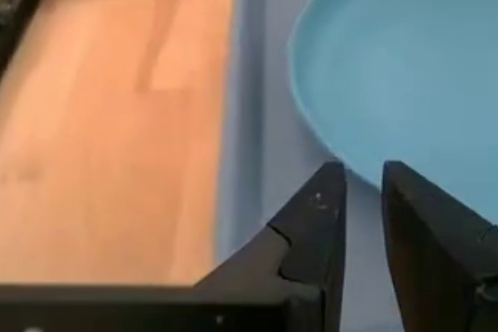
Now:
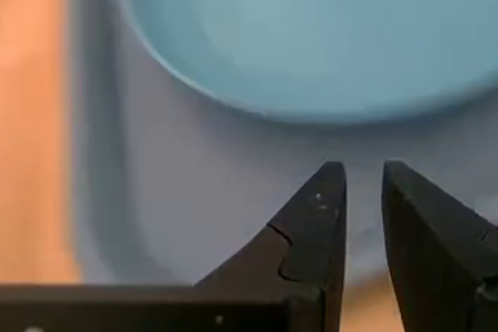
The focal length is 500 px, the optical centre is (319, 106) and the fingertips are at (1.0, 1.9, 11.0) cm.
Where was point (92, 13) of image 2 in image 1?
[248, 71]
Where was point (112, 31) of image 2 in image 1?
[262, 87]
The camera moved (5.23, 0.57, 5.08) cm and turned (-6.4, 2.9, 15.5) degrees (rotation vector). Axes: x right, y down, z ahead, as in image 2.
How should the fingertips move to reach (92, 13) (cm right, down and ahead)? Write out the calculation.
Match in image 1: (248, 71)
Lens distortion: small
Corrected for the turn = (248, 71) rotated by (6.4, -2.9, -15.5) degrees = (207, 39)
Disparity in x = 207 - 92 = 115 px
Pixels from centre = 207 - 319 = -112 px
Depth = (focal length * move right - pixels from centre * move ahead) / disparity = (500 * 5.23 - (-112) * 5.08) / 115 = (2615 - (-568.96)) / 115 = 3183.96 / 115 = 27.7 cm
Right of the camera = (x - centre x) * depth / focal length = (92 - 319) * 27.7 / 500 = -12.6 cm
Down from the camera = (y - centre y) * depth / focal length = (13 - 106) * 27.7 / 500 = -5.2 cm
Offset = (right, down, depth) - fingertips = (-12.6, -5.2, 27.7) - (1.0, 1.9, 11.0) = (-13.6, -7.1, 16.7) cm
Between the fingers? no
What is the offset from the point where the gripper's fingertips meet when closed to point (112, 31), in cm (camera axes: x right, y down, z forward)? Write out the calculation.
Match in image 1: (262, 87)
Lens distortion: small
Corrected for the turn = (262, 87) rotated by (6.4, -2.9, -15.5) degrees = (225, 51)
Disparity in x = 225 - 112 = 113 px
Pixels from centre = 225 - 319 = -94 px
Depth = (focal length * move right - pixels from centre * move ahead) / disparity = (500 * 5.23 - (-94) * 5.08) / 113 = (2615 - (-477.52)) / 113 = 3092.52 / 113 = 27.4 cm
Right of the camera = (x - centre x) * depth / focal length = (112 - 319) * 27.4 / 500 = -11.3 cm
Down from the camera = (y - centre y) * depth / focal length = (31 - 106) * 27.4 / 500 = -4.1 cm
Offset = (right, down, depth) - fingertips = (-11.3, -4.1, 27.4) - (1.0, 1.9, 11.0) = (-12.3, -6.0, 16.4) cm
Between the fingers? no
